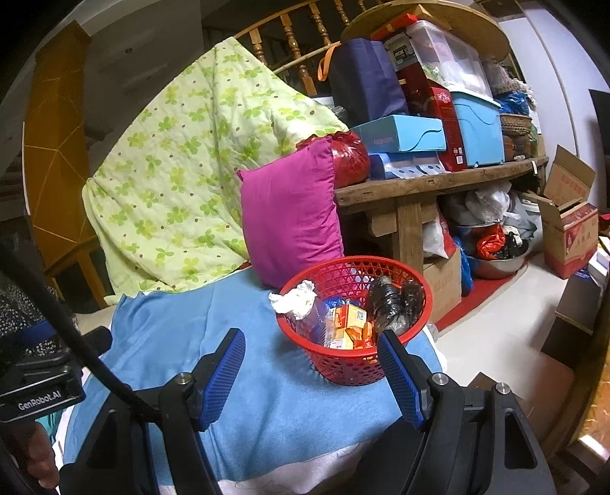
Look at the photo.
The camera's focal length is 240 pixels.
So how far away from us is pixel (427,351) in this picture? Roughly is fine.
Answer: About 39 cm
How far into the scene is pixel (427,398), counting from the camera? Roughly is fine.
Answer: About 7 cm
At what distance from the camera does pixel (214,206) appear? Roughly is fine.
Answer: About 112 cm
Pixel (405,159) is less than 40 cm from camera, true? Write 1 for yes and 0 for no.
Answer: 0
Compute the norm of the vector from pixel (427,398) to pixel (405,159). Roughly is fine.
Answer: About 70 cm
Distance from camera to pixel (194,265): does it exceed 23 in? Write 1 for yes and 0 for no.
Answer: 1
